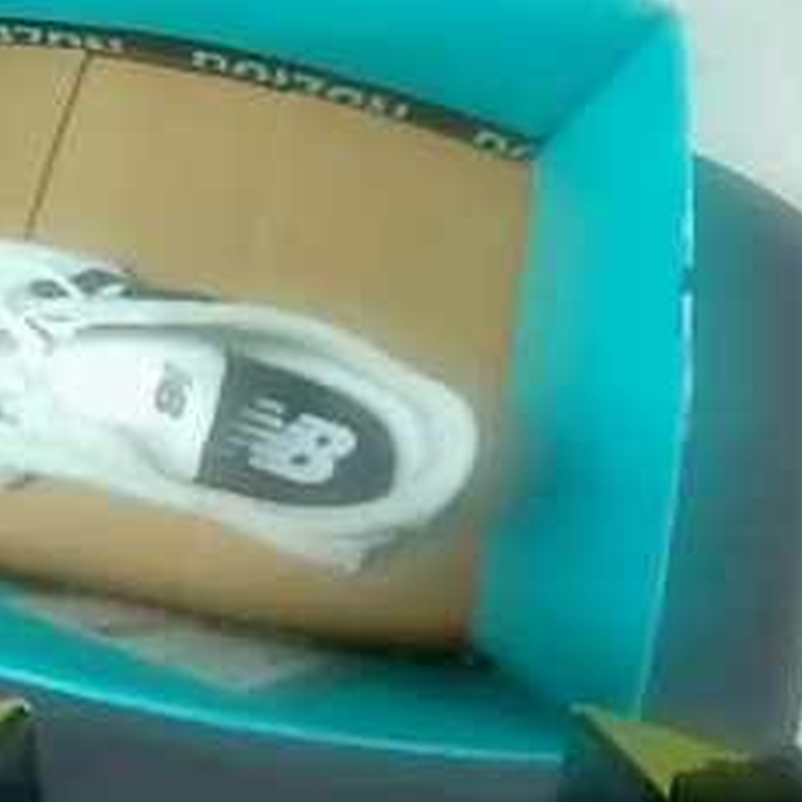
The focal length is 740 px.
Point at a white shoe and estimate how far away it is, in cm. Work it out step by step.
Position in the image: (8, 362)
Endpoints: (118, 491), (164, 297)
Size in the image = sqrt((164 - 118)**2 + (491 - 297)**2) = 199 px
Real size ~ 7.1 cm
Depth = focal length * real size / size in the image = 740 * 7.1 / 199 = 26.4 cm
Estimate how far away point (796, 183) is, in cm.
41.9
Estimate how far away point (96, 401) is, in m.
0.254
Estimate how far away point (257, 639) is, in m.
0.316
